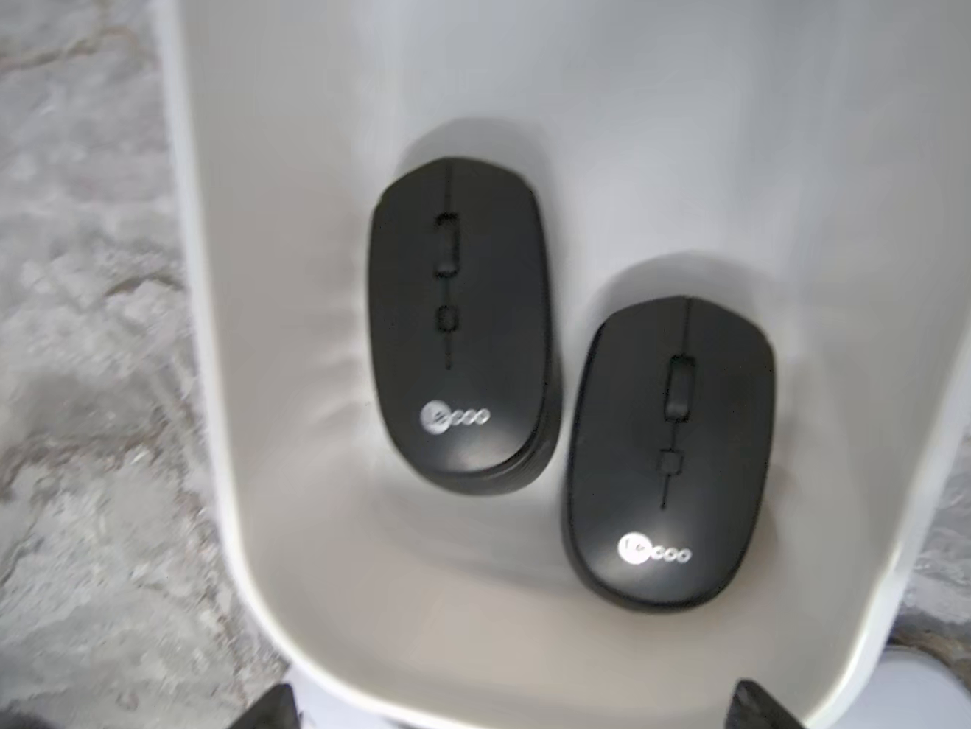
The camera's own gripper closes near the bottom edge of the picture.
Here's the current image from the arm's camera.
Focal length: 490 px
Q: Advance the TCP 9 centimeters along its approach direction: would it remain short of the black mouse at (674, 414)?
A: No.
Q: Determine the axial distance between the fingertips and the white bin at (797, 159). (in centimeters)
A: I'd say 9.9 centimeters.
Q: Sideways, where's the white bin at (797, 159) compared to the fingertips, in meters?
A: I'd say 0.080 meters right.
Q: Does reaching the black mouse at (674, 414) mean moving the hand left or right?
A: From what I can see, right.
